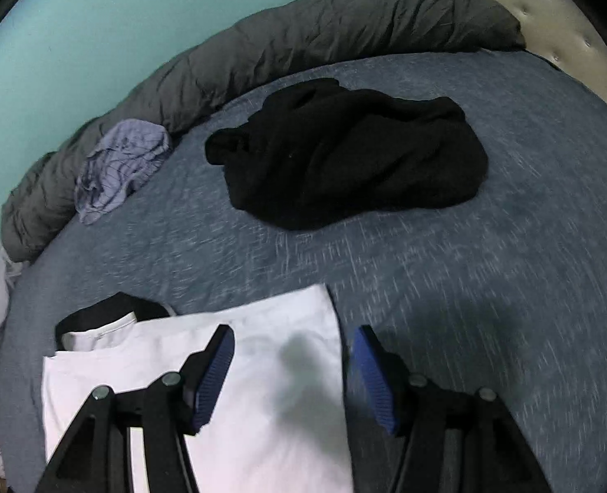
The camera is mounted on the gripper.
In this picture, how far from the camera is the crumpled black garment at <349, 156>?
Answer: 0.185 m
How much more remote from the camera is the crumpled lavender striped garment at <122, 169> than the spot at <418, 137>?
Answer: 0.220 m
Which is closer to where the photo was taken from, the spot at <151, 215> or the rolled grey quilt at <254, 49>?
Answer: The spot at <151, 215>
From where this photo was taken, how far away is the spot at <426, 212>?
Answer: 0.194 m
Tell me which of the spot at <459, 308> and the spot at <437, 169> is more distant from the lens.
Answer: The spot at <437, 169>
Is the spot at <369, 302> more distant from the camera than 0.2 m? (yes/no)
Answer: No
